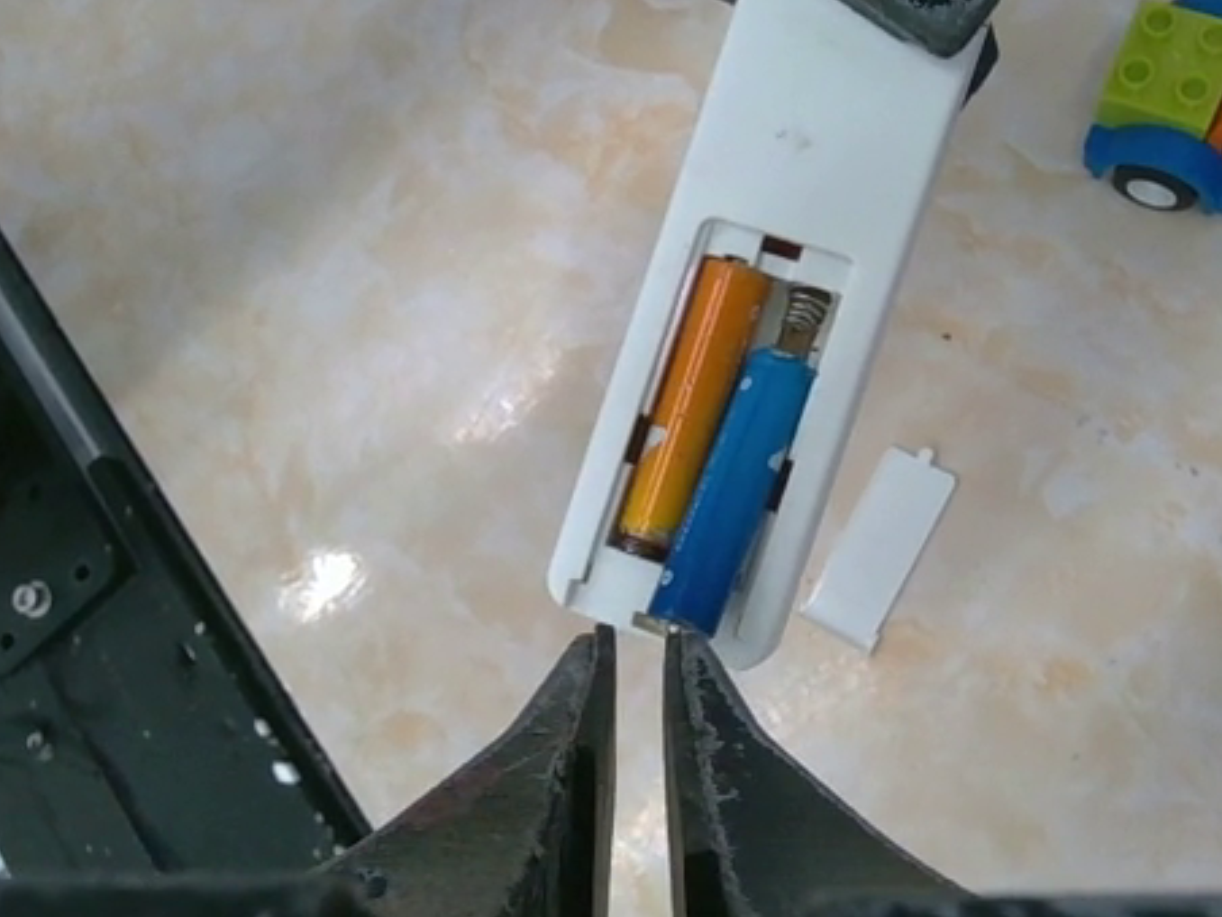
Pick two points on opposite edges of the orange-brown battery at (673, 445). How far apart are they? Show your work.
Physical size ≈ 4.5 cm
Edge pixels: (634, 553), (740, 263)
Size in the image = √((740 - 634)² + (553 - 263)²) = 309 px
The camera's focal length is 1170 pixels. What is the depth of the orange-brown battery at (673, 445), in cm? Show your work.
Distance from the camera = focal length · physical size / size in the image = 1170 · 4.5 / 309 = 17.0 cm
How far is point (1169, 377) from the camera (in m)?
0.35
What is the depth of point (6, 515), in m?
0.44
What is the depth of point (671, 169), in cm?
40.3
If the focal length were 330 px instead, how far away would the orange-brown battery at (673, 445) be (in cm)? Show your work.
Distance from the camera = focal length · physical size / size in the image = 330 · 4.5 / 309 = 4.8 cm
